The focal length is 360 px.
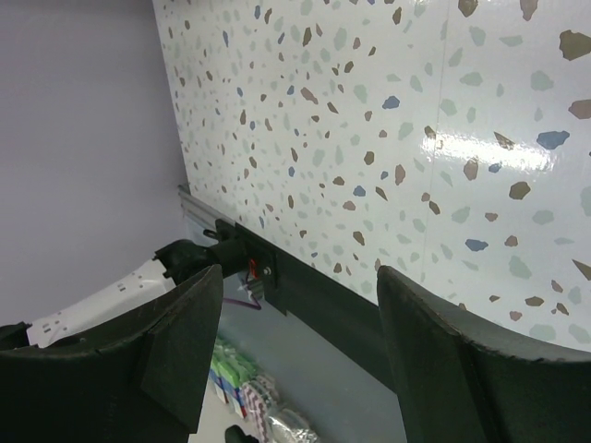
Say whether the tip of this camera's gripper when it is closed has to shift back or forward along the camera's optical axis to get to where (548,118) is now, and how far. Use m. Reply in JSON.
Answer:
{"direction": "forward", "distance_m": 0.087}

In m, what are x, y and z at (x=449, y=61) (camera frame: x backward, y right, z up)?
(-0.274, 0.112, 0.126)

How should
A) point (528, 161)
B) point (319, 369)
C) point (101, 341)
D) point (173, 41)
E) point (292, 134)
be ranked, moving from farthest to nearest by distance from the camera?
point (173, 41) > point (319, 369) > point (292, 134) > point (528, 161) > point (101, 341)

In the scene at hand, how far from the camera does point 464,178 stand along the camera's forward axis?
297mm

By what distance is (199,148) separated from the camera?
27.32 inches

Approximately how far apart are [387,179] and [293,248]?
0.222 m

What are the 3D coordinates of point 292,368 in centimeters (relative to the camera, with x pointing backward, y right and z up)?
(-67.2, -2.0, -26.2)

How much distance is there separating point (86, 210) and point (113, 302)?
31.1 centimetres

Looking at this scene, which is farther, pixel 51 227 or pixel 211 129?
pixel 51 227

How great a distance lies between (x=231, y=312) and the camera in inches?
32.97

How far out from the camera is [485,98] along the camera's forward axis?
0.864 feet

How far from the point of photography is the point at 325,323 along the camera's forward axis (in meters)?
0.529

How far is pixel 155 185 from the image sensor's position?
80.8cm

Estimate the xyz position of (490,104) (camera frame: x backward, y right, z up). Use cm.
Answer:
(-26.2, 13.7, 8.9)

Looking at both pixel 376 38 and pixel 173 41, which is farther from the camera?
pixel 173 41

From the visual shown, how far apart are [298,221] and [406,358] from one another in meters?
0.407

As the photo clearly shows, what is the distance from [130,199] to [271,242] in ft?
1.264

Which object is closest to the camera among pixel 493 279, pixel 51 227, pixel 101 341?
pixel 101 341

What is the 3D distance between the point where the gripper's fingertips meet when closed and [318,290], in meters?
0.379

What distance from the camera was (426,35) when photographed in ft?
0.927

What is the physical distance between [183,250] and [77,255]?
326mm

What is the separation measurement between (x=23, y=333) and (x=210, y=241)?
1.231ft

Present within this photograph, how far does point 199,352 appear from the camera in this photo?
111mm

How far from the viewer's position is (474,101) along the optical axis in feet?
0.888

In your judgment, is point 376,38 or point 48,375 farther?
point 376,38

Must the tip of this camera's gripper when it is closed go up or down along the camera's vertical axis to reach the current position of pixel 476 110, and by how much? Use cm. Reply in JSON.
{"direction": "up", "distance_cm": 10.6}

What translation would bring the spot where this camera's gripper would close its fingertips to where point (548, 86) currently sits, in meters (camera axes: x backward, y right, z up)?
(-0.082, 0.160, 0.109)
